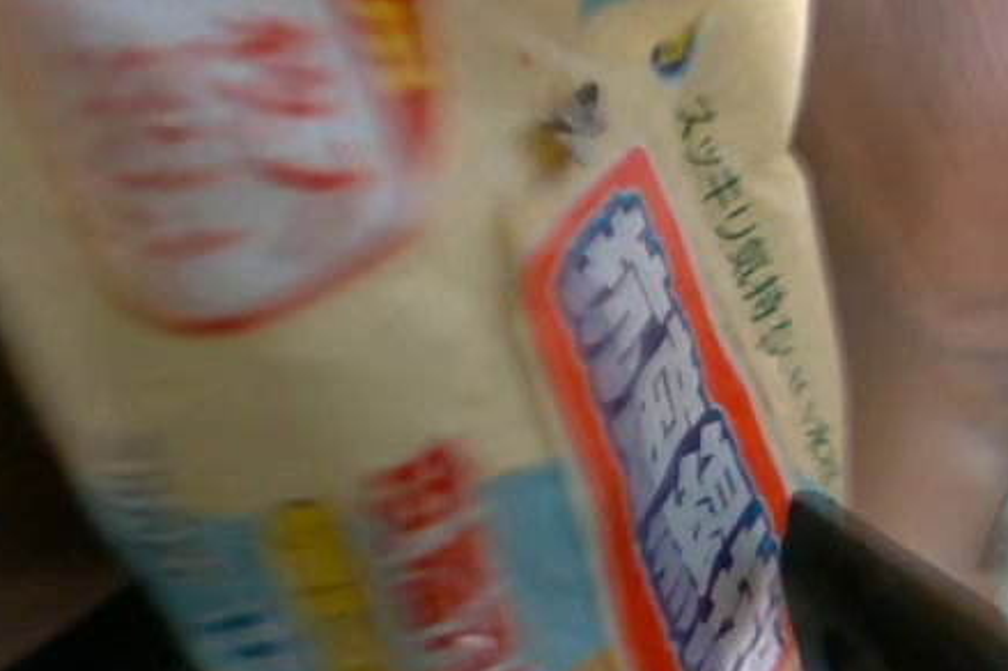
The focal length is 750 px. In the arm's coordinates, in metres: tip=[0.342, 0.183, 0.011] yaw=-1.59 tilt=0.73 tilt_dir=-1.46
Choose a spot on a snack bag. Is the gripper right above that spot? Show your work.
Snack bag: pixel (363, 315)
Spot straight below the gripper: (490, 571)
Offset right in the picture: about -0.022 m
Offset up in the picture: about 0.044 m
Picture right, in the arm's axes = (cos(yaw), sin(yaw)) = (cos(-1.59), sin(-1.59)) = (-0.019, -1.000)
Picture up, in the arm's axes = (-sin(yaw), cos(yaw)) = (1.000, -0.019)
Move = offset right * picture right + offset up * picture up = -0.022 * (-0.019, -1.000) + 0.044 * (1.000, -0.019) = (0.044, 0.021) m
New position = tip + move = (0.342, 0.183) + (0.044, 0.021) = (0.386, 0.204) m
Distance to move = sqrt(0.044^2 + 0.021^2) = 0.049 m
Lined up (within 0.02 m)? 0.049 >= 0.02, so no
